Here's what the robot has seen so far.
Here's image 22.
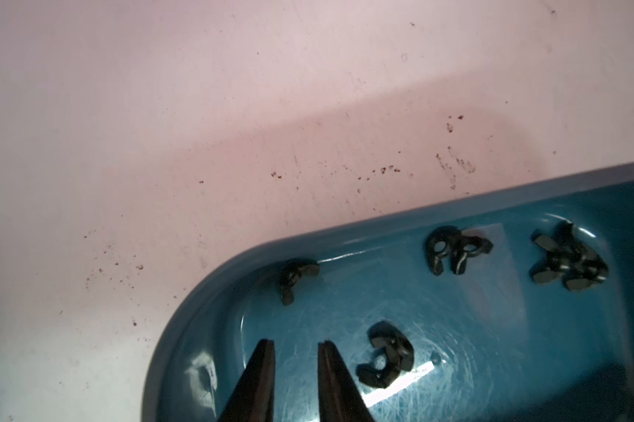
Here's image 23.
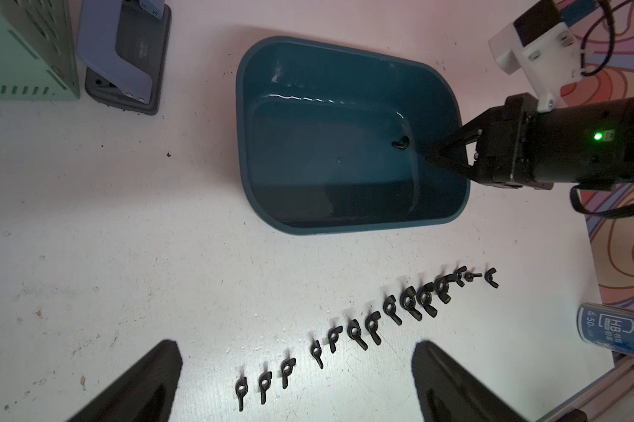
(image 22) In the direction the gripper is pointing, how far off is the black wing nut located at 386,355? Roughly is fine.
About 1 inch

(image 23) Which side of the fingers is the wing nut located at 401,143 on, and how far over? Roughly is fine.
Right by 5 inches

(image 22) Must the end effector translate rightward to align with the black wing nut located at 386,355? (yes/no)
Yes

